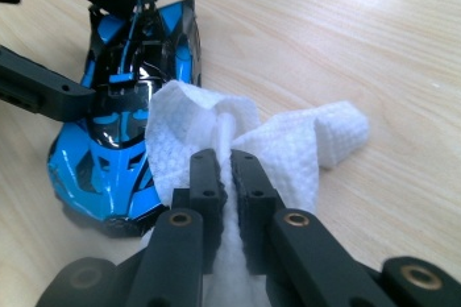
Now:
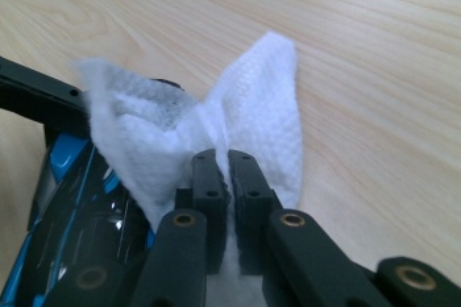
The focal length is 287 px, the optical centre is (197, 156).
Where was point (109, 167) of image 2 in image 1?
moved
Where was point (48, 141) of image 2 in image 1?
[95, 24]
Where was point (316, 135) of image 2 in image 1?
[280, 31]
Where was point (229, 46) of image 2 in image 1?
out of view
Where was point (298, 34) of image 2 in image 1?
out of view
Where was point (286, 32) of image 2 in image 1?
out of view
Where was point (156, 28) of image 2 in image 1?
out of view
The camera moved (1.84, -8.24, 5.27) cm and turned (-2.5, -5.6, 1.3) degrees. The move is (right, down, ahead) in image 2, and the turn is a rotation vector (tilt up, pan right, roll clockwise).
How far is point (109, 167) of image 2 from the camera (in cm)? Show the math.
Same point in image 1: it moved, so can't triangulate
Depth by eye: about 9.2 cm
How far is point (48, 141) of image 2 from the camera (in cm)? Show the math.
Same point in image 1: (95, 24)
Lens distortion: small
With the camera's turn undone = (95, 24) rotated by (2.5, 5.6, -1.3) degrees = (121, 15)
Shift in y = 15 - 141 = -126 px
Pixels from centre = 15 - 156 = -141 px
Depth = (focal length * move down - pixels from centre * move ahead) / shift = (287 * (-8.24) - (-141) * 5.27) / (-126) = (-2364.88 - (-743.07)) / (-126) = -1621.81 / (-126) = 12.9 cm
